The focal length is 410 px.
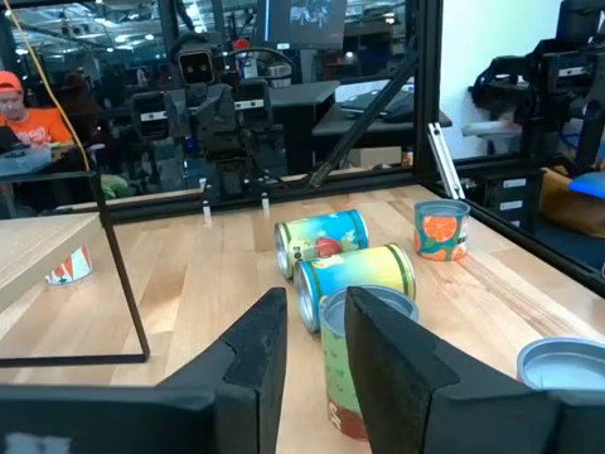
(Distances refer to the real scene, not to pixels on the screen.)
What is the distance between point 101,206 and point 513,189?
752 millimetres

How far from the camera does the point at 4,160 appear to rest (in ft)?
5.987

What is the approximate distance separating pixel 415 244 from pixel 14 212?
2927mm

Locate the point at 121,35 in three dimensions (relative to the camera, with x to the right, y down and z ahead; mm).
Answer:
(-1376, -1451, 3009)

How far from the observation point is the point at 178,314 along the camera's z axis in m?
0.438

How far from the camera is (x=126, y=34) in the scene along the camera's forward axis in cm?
301.4

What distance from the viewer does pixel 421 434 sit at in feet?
0.205

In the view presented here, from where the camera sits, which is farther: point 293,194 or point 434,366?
point 293,194

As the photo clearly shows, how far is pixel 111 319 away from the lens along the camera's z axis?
0.436 metres

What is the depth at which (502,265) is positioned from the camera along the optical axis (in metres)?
0.486

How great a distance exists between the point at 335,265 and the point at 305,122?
789 mm

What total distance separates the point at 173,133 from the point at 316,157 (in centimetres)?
60.7

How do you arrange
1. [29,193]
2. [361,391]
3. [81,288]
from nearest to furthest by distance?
1. [361,391]
2. [81,288]
3. [29,193]

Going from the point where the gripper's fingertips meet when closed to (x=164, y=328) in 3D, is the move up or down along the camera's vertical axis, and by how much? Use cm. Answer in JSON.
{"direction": "down", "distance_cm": 8.5}

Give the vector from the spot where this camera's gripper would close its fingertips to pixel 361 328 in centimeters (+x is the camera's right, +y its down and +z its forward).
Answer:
(1.0, 0.2, -2.1)

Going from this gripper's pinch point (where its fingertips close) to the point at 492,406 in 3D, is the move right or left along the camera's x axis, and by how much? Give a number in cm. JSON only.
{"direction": "right", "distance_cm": 1.8}

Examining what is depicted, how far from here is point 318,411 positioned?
30.2 cm

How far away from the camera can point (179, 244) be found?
0.622 meters

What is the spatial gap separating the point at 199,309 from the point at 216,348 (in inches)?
15.49

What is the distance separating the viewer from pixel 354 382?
9.5cm

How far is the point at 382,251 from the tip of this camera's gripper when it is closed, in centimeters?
29.6

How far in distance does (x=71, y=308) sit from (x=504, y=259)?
20.42 inches

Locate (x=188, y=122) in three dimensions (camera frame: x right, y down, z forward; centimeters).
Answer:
(-15.5, -14.0, 54.3)

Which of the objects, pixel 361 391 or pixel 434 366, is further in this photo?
pixel 361 391

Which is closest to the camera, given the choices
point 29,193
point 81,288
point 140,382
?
point 140,382

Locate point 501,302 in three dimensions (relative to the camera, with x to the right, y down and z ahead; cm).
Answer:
(19.7, 7.5, 41.8)

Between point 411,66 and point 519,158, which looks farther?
point 519,158
